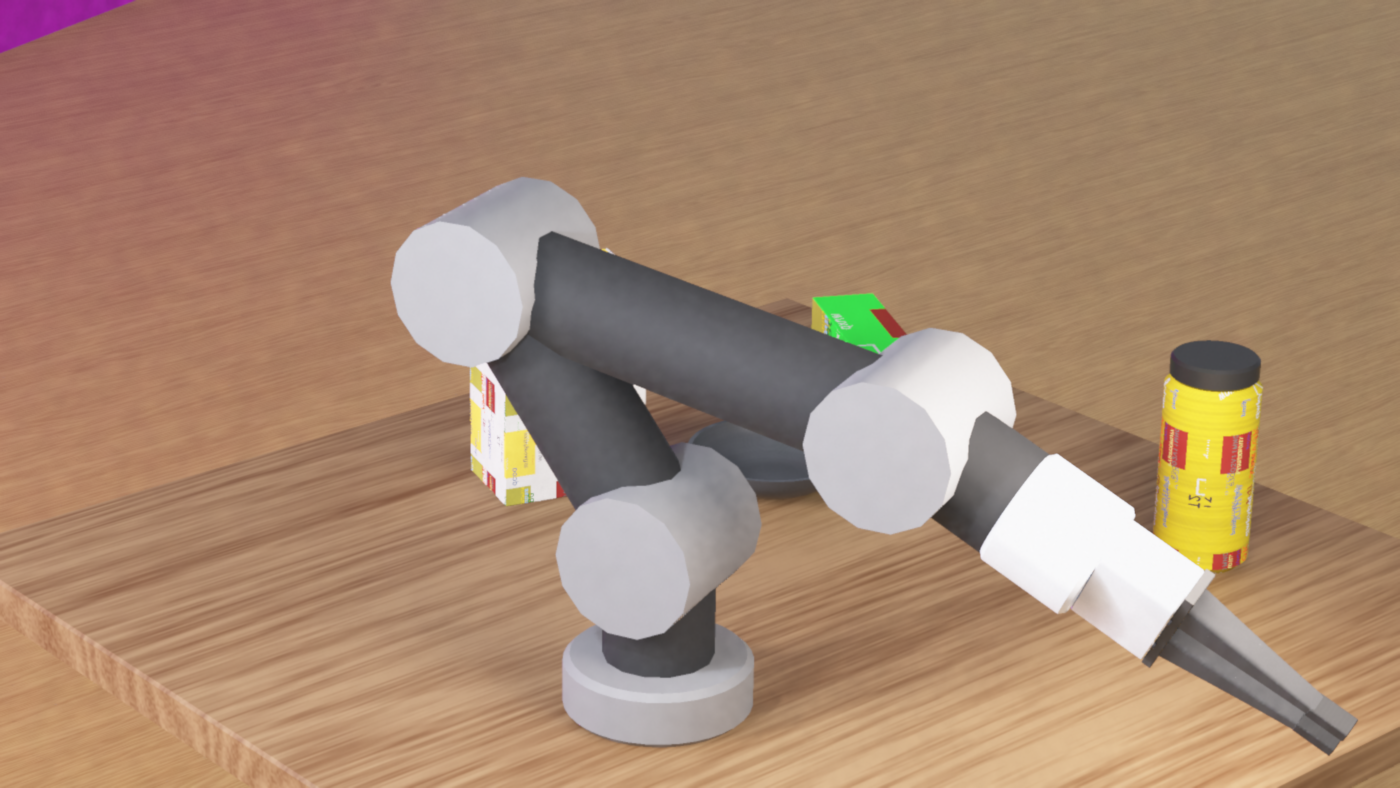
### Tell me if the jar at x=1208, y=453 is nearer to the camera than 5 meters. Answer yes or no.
yes

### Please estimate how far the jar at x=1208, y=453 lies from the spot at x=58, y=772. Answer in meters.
1.8 meters

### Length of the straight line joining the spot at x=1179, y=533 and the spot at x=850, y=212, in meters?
3.2 meters

